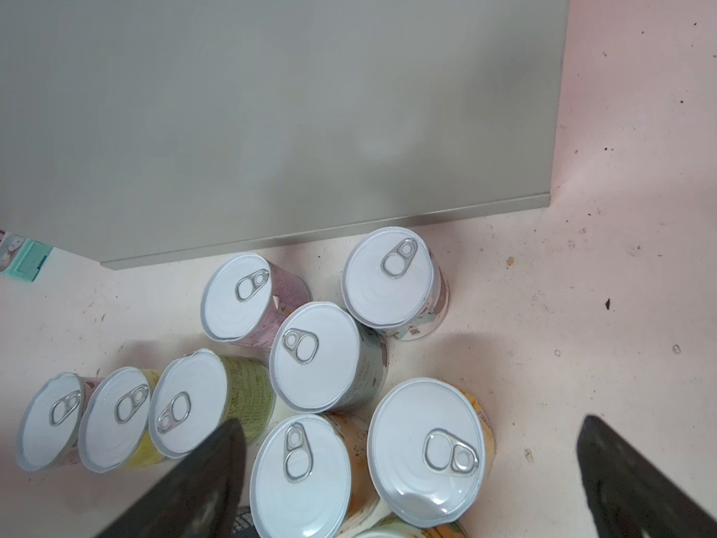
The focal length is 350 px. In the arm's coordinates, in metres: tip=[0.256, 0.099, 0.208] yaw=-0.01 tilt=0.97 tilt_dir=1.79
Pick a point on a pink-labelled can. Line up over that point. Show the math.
Pink-labelled can: at (54, 412)
Spot straight below the gripper: (472, 429)
Error right in the image ≈ -0.380 m
Error up in the image ≈ 0.013 m
Image right, in the arm's axes = (cos(yaw), sin(yaw)) = (cos(-0.01), sin(-0.01)) = (1.000, -0.010)
Image up, in the arm's axes = (-sin(yaw), cos(yaw)) = (0.010, 1.000)
Move = error right · image right + error up · image up = -0.380 · (1.000, -0.010) + 0.013 · (0.010, 1.000) = (-0.380, 0.017) m
Goal = tip + move = (0.256, 0.099) + (-0.380, 0.017) = (-0.124, 0.116) m
Distance to move = √((-0.380)² + 0.017²) = 0.380 m
Lined up before the move (within 0.02 m)? 0.380 ≥ 0.02, so no
